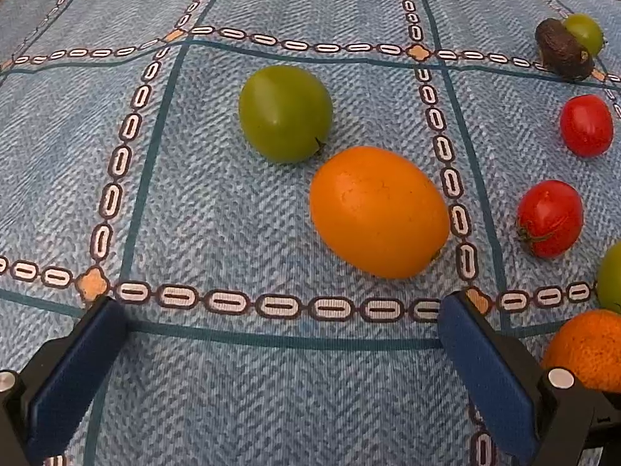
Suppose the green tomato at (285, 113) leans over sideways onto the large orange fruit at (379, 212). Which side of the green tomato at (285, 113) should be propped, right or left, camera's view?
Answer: Right.
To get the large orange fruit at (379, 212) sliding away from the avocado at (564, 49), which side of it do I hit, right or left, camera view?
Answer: Right.
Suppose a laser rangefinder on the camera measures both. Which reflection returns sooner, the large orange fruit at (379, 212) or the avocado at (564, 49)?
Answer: The large orange fruit.
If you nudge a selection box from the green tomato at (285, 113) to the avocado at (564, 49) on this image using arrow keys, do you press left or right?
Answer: Right.
